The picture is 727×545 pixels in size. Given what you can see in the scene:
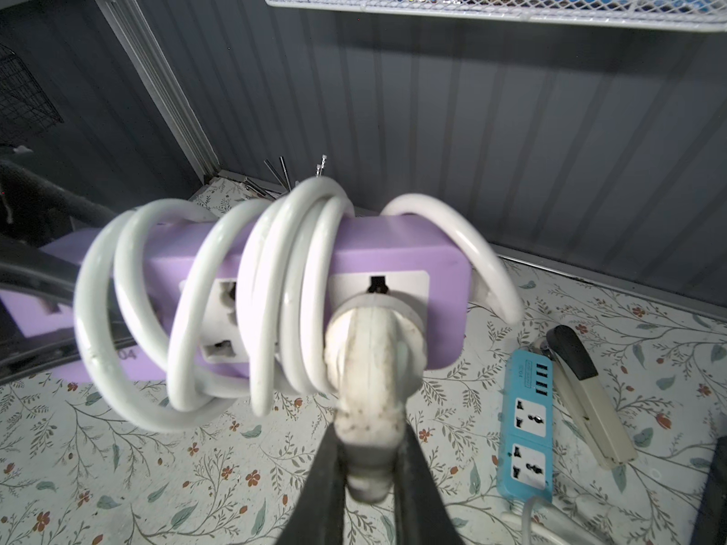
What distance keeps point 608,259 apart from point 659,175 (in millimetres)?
150

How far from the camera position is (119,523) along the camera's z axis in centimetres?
37.5

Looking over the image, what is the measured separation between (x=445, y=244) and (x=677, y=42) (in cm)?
38.8

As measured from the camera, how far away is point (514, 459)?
1.106ft

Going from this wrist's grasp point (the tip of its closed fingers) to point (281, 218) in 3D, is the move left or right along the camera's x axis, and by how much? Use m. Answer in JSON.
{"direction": "left", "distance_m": 0.029}

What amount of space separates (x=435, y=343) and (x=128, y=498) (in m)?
0.479

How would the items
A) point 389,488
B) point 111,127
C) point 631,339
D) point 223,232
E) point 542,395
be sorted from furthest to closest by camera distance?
point 111,127 > point 631,339 > point 542,395 > point 223,232 > point 389,488

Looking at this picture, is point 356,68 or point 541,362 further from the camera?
point 356,68

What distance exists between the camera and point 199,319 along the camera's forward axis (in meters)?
0.091

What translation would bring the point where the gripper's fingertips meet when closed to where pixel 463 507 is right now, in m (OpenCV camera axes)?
(0.108, 0.196, 0.247)

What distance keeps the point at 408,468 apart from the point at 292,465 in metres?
0.377

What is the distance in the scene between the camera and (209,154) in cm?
76.7

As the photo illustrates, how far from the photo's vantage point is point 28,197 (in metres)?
0.128

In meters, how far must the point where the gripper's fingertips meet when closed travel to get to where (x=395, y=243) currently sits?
0.059

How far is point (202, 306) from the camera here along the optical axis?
0.091 m

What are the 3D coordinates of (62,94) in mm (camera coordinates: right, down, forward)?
(-503, -278, 522)

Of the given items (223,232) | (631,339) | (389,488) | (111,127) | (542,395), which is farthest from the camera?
(111,127)

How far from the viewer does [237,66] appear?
550mm

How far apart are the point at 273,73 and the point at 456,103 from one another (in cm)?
31.7

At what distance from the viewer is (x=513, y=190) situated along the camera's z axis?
1.549 feet

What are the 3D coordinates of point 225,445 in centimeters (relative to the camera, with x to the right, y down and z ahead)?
(-18.0, 21.1, 41.0)

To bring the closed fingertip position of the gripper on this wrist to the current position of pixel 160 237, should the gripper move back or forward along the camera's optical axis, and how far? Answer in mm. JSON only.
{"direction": "forward", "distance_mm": 19}

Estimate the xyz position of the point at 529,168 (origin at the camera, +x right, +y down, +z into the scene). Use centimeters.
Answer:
(24.3, -14.2, 43.7)

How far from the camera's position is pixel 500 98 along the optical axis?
1.275ft

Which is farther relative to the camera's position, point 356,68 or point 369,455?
point 356,68

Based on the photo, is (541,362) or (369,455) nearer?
(369,455)
